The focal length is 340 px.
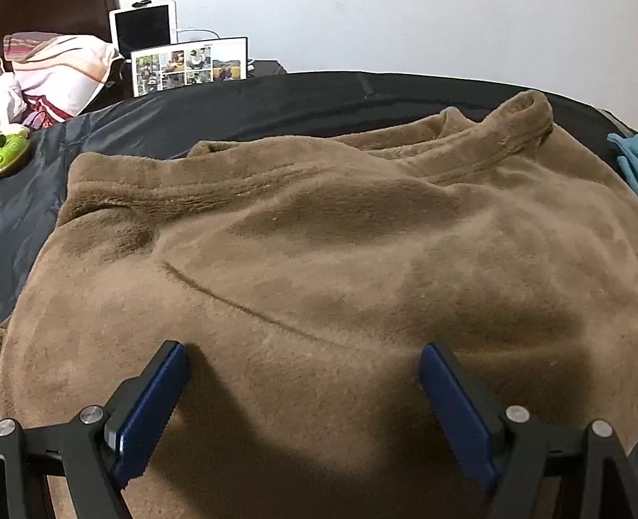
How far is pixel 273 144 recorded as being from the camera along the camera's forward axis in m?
0.186

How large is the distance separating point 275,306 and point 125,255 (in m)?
0.087

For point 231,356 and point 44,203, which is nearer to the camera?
point 231,356

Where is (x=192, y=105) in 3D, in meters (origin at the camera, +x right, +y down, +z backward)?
(-0.132, -0.164, -0.319)

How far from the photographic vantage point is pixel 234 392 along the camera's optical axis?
11.3cm

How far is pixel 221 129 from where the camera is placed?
0.290m

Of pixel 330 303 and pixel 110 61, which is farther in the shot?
pixel 110 61

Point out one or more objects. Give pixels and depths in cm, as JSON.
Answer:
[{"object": "white tablet", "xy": [145, 25], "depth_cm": 61.9}, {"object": "photo collage", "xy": [189, 66], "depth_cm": 63.3}, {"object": "striped pillow", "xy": [63, 72], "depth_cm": 63.2}]

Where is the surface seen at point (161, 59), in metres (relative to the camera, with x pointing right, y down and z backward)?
(-0.351, -0.455, -0.616)

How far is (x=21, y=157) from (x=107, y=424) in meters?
0.370

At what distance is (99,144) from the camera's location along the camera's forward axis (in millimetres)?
277

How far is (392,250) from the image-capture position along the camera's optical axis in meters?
0.155

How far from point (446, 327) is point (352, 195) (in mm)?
79

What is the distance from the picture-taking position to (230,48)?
62.0 cm

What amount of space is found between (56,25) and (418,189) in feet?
4.180

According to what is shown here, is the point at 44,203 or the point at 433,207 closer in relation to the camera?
the point at 433,207

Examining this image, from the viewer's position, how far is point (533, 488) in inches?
1.84

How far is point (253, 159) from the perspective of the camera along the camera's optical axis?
0.599 ft
